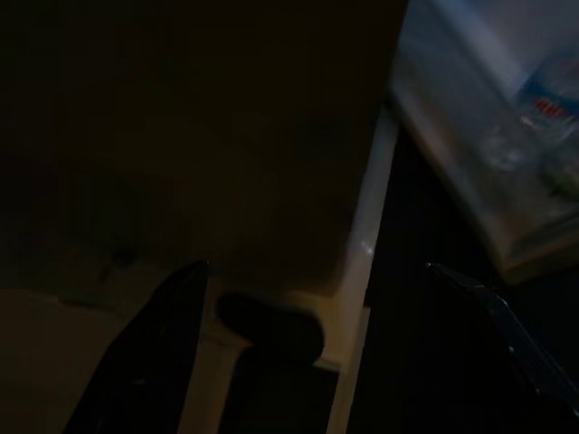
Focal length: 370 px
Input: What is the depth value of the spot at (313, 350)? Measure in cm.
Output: 68.6 centimeters
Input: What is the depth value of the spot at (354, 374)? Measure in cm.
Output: 67.0 centimeters
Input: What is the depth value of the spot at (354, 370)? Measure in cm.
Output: 67.3 centimeters
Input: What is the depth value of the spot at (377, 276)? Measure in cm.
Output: 72.5 centimeters
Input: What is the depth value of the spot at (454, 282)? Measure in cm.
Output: 9.2 centimeters
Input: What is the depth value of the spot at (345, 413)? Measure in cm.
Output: 65.0 centimeters
